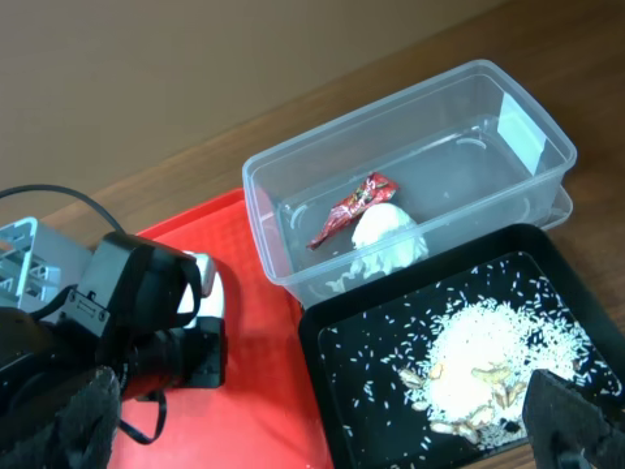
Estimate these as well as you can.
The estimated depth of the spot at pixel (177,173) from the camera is 700 mm.
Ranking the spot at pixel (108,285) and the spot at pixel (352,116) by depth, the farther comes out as the spot at pixel (352,116).
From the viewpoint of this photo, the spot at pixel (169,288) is 313 mm away.
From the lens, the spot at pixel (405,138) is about 536 mm away.
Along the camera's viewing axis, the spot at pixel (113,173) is 732 mm out.
